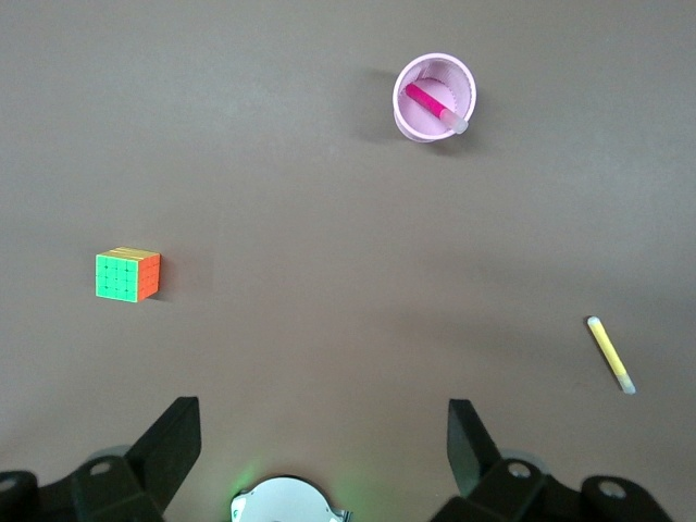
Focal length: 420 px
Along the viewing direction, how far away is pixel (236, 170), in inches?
23.0
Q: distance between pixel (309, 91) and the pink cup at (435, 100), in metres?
0.170
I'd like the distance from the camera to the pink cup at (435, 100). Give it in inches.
19.4
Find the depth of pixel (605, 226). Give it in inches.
22.4
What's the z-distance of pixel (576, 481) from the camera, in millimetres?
651
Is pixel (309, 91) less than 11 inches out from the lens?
No
